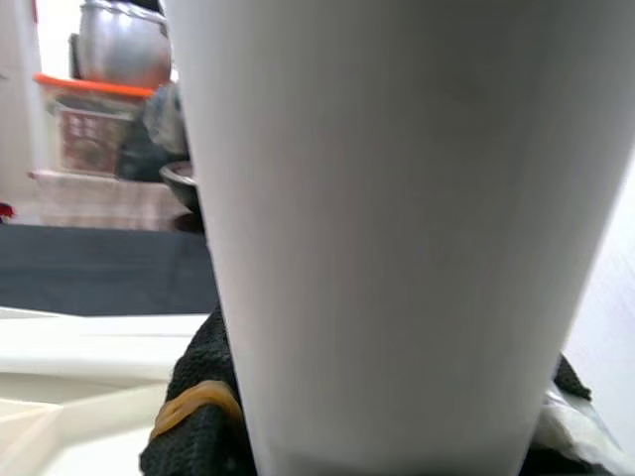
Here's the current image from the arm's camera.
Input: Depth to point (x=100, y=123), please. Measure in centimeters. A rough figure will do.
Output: I'd say 102 centimeters.
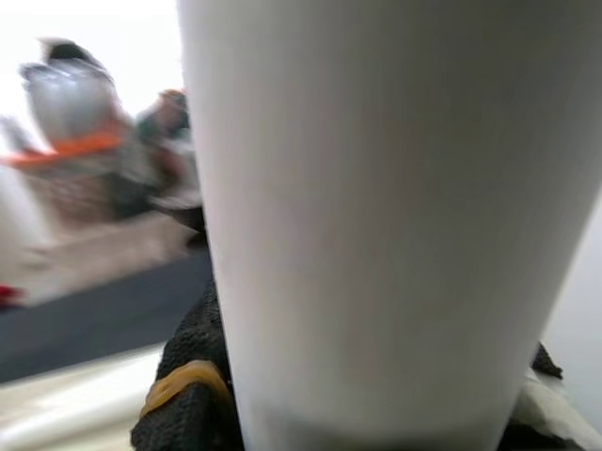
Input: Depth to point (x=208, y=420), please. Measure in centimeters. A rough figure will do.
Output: I'd say 6 centimeters.
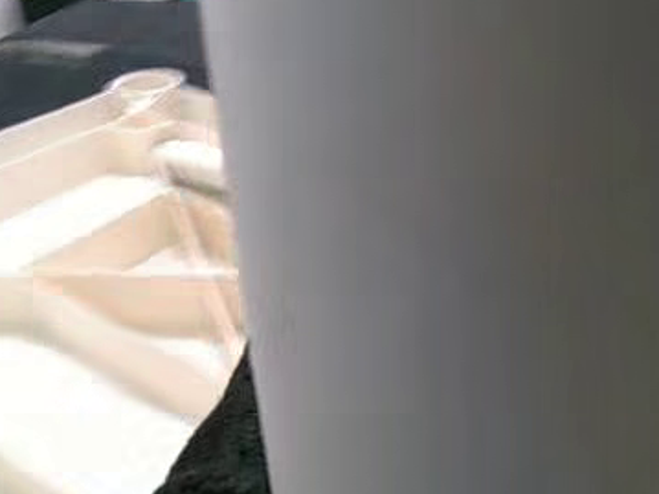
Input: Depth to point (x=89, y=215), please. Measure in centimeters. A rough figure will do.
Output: I'd say 42 centimeters.
